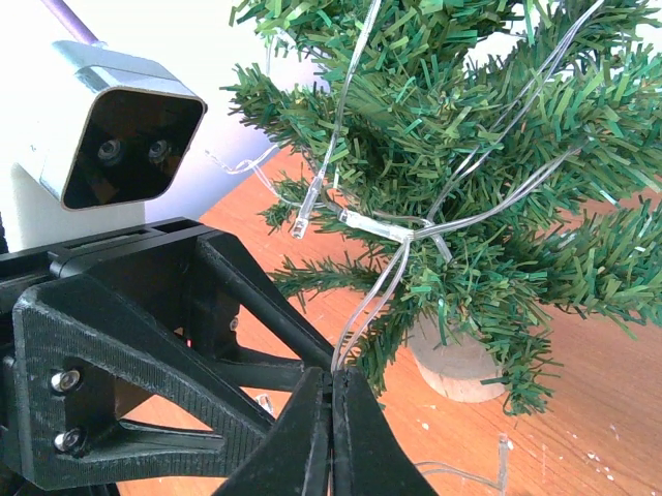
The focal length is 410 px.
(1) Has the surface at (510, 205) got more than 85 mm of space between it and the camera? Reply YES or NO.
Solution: YES
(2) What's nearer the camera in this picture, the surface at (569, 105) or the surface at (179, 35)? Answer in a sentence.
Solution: Looking at the surface at (569, 105) and the surface at (179, 35), what sits nearer the lens is the surface at (569, 105).
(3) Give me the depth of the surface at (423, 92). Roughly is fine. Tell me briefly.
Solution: The depth at the surface at (423, 92) is 135 mm.
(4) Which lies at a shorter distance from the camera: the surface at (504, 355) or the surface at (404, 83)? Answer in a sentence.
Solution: Of the two, the surface at (504, 355) and the surface at (404, 83), the one nearest the camera is the surface at (404, 83).
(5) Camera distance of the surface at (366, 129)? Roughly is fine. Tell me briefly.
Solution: The surface at (366, 129) is at a depth of 166 mm.
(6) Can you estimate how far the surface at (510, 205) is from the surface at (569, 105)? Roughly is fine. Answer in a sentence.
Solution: Measured point to point, the surface at (569, 105) and the surface at (510, 205) are 61 mm apart.
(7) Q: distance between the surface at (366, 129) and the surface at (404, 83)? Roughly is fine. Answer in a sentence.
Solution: Between the surface at (366, 129) and the surface at (404, 83), the distance is 32 mm.
